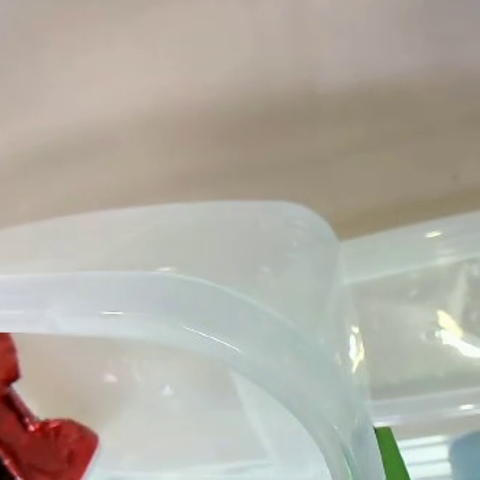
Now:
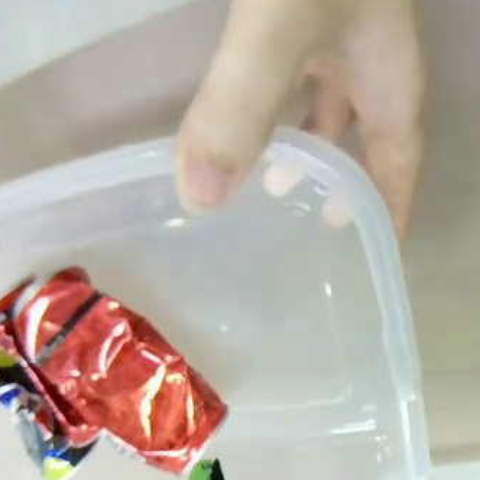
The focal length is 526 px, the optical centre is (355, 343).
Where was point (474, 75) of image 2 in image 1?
out of view
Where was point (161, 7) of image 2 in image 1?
out of view
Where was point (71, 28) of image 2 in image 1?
out of view
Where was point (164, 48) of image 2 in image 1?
out of view
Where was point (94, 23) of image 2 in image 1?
out of view
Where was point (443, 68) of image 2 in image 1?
out of view
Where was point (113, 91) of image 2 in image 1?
out of view
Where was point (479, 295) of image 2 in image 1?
out of view
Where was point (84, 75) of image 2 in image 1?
out of view
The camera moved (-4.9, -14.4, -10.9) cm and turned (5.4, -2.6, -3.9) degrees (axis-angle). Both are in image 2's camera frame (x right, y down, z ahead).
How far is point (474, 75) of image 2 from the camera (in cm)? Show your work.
In image 1: out of view, so can't triangulate
Depth by eye ≈ 30.8 cm
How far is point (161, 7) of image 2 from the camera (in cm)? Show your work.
In image 1: out of view, so can't triangulate
Depth by eye ≈ 30.4 cm
